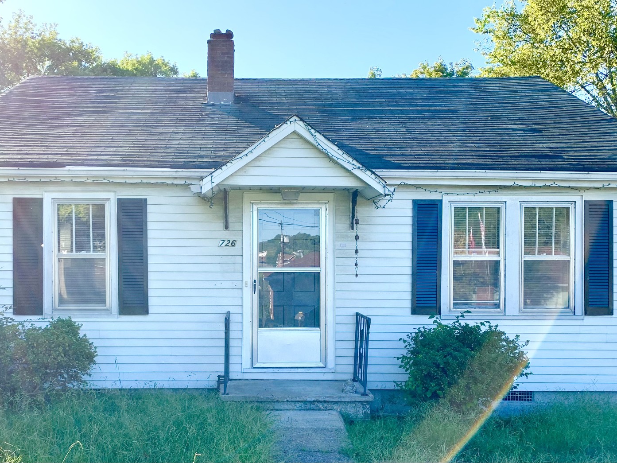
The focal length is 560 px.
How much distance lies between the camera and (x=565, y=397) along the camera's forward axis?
708 cm

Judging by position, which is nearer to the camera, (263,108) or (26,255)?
(26,255)

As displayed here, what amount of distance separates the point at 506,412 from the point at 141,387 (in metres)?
4.49

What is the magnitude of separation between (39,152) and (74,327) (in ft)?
7.53

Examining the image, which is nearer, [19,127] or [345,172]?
[345,172]

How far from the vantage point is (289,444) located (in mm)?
5134

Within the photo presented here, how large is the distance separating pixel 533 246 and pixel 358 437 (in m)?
3.42

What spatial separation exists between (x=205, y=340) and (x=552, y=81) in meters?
12.3

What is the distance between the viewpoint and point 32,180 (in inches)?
253

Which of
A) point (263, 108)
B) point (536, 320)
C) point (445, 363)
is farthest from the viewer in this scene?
point (263, 108)

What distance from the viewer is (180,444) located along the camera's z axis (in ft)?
15.4

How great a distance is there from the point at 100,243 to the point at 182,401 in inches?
87.5

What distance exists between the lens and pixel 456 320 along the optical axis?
6.40 m

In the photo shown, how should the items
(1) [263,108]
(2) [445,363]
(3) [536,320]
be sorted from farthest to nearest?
(1) [263,108]
(3) [536,320]
(2) [445,363]

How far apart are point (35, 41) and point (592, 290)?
2731 cm

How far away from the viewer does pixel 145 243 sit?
21.8 feet

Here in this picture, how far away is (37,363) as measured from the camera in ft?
18.3

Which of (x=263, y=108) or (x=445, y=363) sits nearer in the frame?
(x=445, y=363)

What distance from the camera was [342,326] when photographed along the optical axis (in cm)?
692

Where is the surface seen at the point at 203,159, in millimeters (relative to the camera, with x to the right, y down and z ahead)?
(-1315, -905, 6883)

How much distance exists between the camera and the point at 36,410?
5.25 meters

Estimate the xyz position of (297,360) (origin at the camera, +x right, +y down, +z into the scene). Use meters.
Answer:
(-0.14, 1.60, 6.88)

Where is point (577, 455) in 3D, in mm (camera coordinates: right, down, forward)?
(2465, 2062, 5325)
